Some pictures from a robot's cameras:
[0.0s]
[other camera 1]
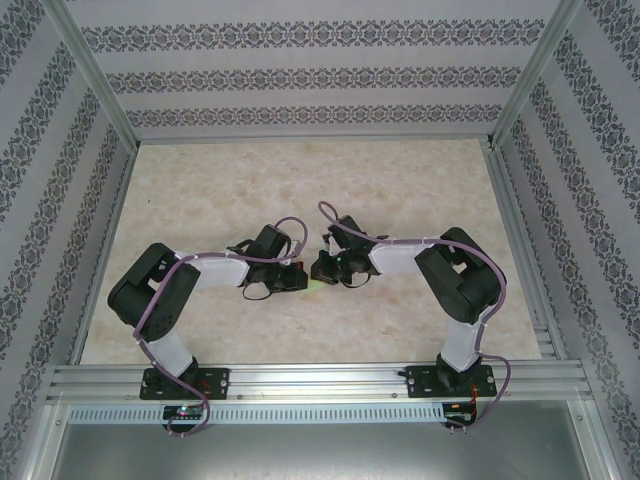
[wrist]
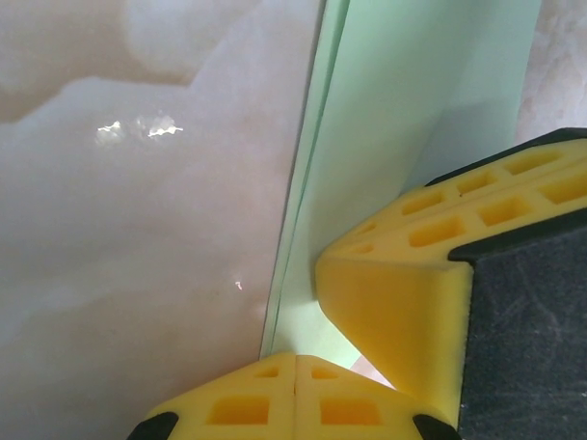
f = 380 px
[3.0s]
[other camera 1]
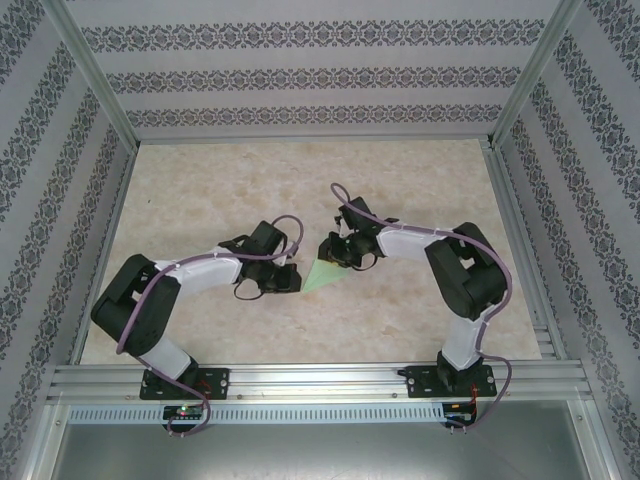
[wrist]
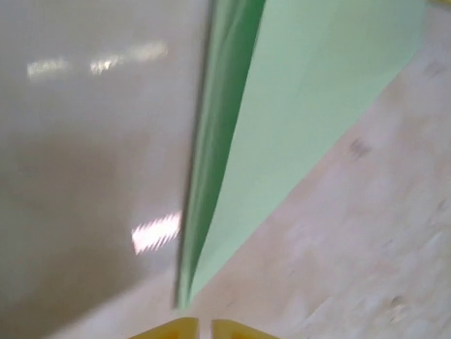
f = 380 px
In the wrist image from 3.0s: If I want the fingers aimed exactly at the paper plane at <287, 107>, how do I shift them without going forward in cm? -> Right 2.5 cm, up 4.5 cm.
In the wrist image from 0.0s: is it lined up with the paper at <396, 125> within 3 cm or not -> No.
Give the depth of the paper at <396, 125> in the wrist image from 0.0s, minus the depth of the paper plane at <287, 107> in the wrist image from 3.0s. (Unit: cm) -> -2.2 cm.
